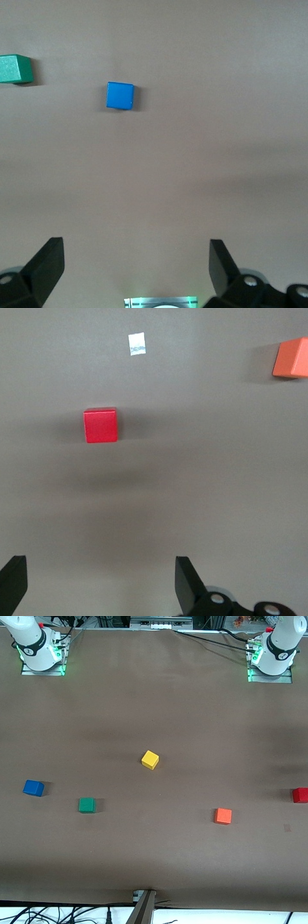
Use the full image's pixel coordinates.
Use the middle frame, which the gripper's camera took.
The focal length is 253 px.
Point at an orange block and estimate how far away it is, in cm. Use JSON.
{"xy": [300, 357], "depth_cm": 35.2}
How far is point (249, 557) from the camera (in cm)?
52.4
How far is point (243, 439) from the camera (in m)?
0.44
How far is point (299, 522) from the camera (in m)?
0.49
